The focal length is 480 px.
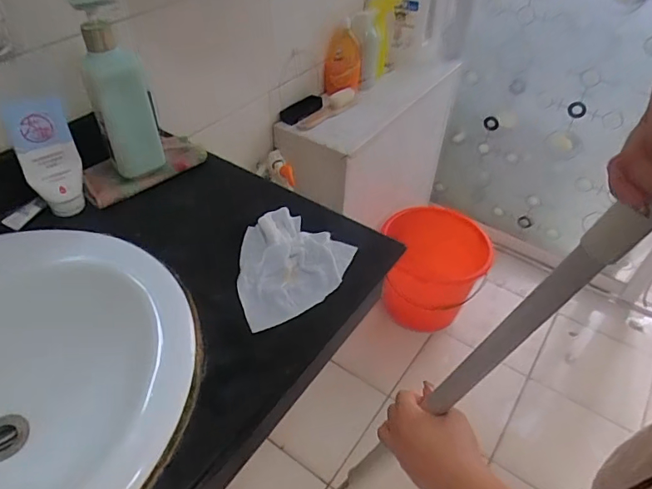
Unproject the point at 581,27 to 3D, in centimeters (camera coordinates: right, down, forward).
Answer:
(64.6, -54.9, 122.3)

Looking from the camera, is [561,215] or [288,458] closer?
[288,458]

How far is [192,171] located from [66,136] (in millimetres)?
182

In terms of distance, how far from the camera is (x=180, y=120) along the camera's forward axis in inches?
48.00

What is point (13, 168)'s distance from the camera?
2.014ft

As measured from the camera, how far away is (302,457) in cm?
117.2

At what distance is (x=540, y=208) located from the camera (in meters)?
1.55

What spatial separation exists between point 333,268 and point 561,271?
1.086 ft

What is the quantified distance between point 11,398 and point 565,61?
143.7 centimetres

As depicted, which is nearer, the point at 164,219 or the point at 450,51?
the point at 164,219

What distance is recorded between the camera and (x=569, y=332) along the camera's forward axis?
1493 millimetres

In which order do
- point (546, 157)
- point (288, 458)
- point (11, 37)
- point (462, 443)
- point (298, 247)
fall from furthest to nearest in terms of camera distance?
point (546, 157)
point (288, 458)
point (11, 37)
point (298, 247)
point (462, 443)

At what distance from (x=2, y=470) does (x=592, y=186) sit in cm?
152.6

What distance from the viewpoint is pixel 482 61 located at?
1423 millimetres

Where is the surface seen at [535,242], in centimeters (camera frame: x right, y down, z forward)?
(70.0, -0.7, 161.1)

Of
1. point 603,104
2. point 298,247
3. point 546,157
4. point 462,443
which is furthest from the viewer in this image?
point 546,157

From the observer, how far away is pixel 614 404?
136.7cm

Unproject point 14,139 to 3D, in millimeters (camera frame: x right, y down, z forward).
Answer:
(-397, -134, 593)

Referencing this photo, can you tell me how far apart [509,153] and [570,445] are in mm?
864

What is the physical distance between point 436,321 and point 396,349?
6.79 inches

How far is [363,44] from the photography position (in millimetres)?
1214

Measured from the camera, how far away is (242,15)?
3.022 ft

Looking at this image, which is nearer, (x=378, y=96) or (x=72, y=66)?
(x=72, y=66)
